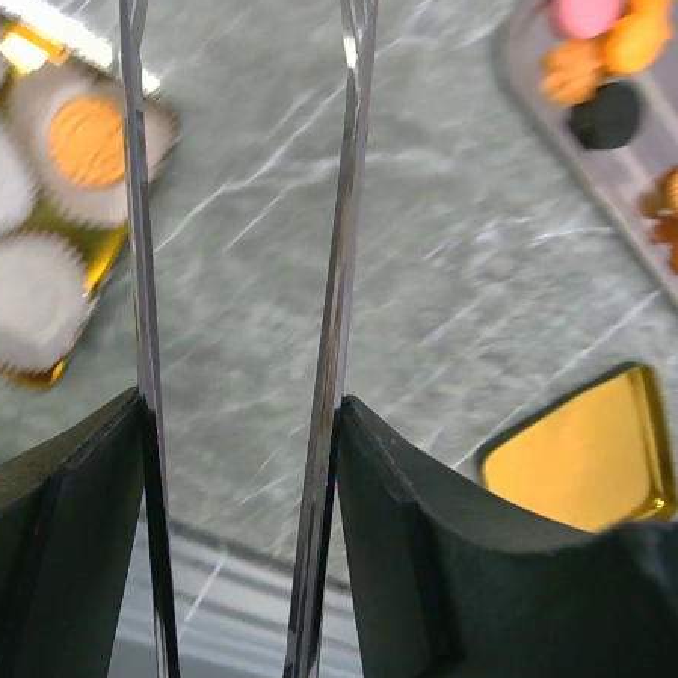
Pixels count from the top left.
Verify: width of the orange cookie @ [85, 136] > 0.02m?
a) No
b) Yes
b
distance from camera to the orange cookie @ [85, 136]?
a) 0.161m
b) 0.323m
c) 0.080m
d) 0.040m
b
